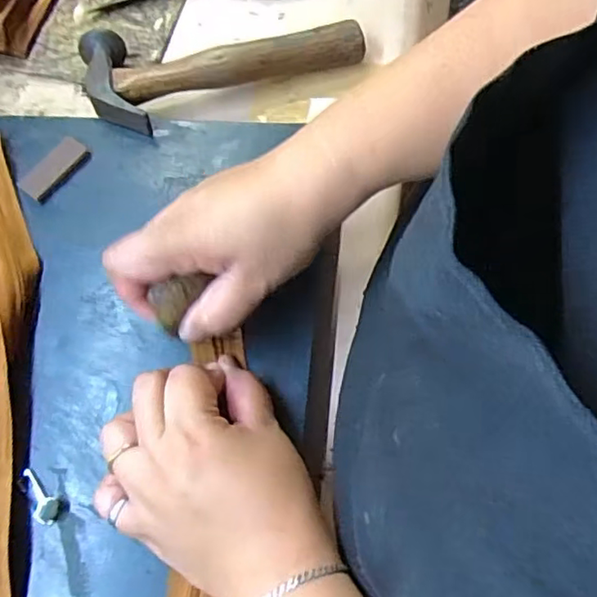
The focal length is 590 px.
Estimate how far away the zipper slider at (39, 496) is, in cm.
33.7
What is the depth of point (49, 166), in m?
0.40
